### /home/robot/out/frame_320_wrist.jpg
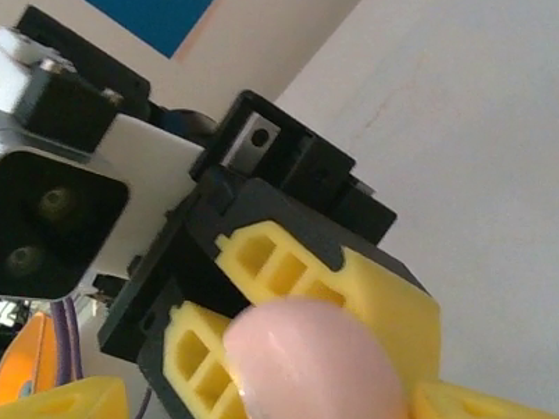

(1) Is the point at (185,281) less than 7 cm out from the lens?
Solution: nope
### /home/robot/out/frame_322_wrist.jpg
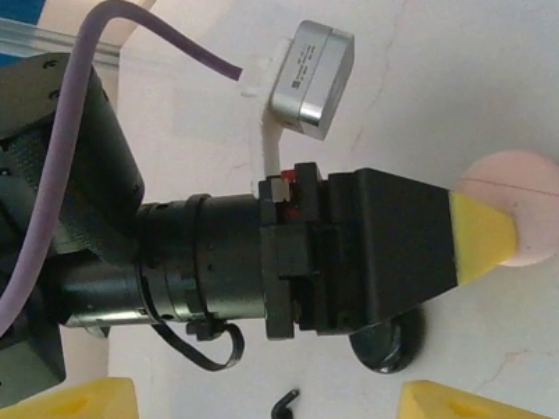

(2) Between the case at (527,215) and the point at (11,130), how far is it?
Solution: approximately 20.3 cm
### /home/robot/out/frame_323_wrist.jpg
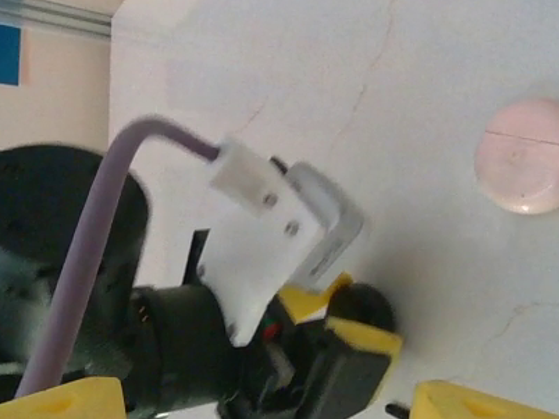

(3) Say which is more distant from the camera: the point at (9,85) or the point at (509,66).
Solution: the point at (9,85)
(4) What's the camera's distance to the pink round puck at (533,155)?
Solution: approximately 22.8 cm
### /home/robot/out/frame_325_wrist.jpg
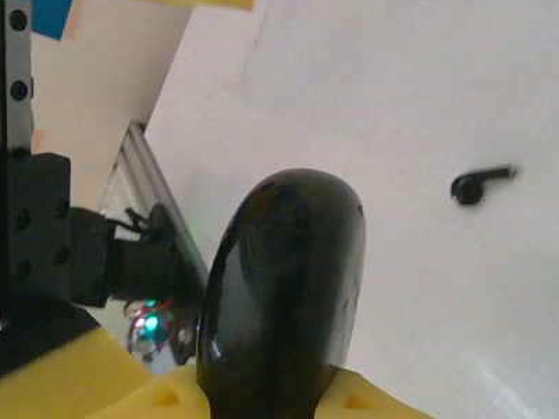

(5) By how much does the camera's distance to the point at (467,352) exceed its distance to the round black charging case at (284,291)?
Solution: approximately 19.7 cm
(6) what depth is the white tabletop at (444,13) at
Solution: approximately 32.5 cm
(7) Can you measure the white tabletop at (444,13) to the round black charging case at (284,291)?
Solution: approximately 29.8 cm
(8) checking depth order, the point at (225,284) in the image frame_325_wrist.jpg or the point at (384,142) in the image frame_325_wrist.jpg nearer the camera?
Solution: the point at (225,284) in the image frame_325_wrist.jpg
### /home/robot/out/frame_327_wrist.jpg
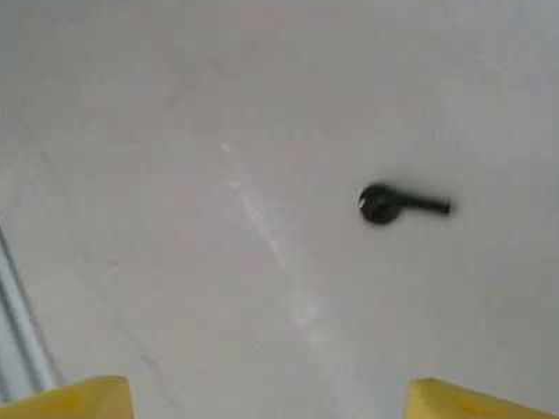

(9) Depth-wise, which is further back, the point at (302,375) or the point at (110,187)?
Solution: the point at (110,187)
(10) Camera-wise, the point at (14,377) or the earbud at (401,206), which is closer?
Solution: the earbud at (401,206)
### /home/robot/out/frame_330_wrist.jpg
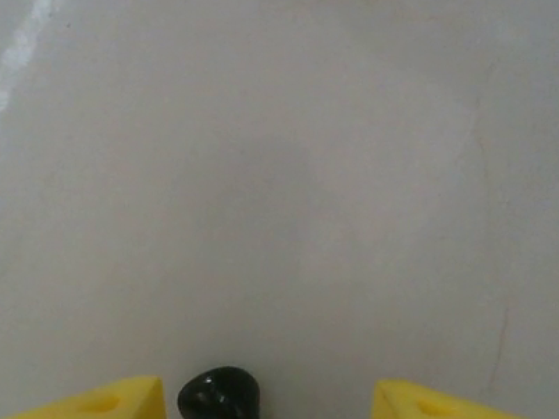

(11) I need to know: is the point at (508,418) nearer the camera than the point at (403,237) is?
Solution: yep
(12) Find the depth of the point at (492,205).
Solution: approximately 12.0 cm
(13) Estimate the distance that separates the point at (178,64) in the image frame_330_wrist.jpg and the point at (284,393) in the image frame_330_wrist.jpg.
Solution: approximately 7.4 cm
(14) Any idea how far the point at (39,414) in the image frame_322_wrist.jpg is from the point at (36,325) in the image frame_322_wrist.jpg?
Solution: approximately 15.7 cm
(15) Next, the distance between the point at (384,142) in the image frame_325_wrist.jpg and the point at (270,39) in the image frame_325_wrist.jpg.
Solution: approximately 19.9 cm
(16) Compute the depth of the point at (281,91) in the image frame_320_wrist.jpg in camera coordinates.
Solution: approximately 79.2 cm
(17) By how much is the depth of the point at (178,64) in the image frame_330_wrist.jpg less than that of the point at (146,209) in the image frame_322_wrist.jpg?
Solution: 12.6 cm
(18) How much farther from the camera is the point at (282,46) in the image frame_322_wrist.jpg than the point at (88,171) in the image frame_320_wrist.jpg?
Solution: 9.0 cm
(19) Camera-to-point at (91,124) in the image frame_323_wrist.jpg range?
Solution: approximately 92.0 cm
